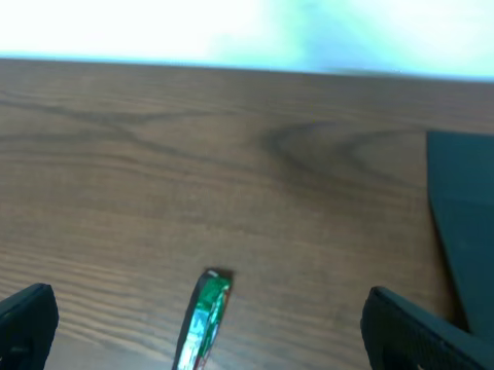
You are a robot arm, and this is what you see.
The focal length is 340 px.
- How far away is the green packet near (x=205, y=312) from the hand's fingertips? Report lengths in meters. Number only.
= 0.240
